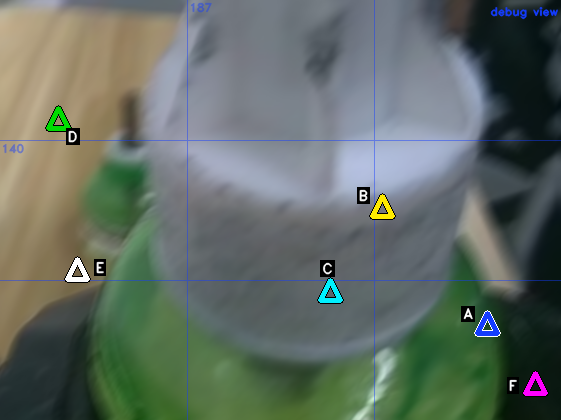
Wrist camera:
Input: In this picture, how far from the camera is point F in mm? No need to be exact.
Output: 69
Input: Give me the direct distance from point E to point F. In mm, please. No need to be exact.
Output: 270
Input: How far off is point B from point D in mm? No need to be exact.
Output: 379
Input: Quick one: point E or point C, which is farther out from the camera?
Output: point E
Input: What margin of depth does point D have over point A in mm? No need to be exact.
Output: 334
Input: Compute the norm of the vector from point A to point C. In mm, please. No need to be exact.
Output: 24
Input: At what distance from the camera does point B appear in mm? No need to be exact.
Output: 52
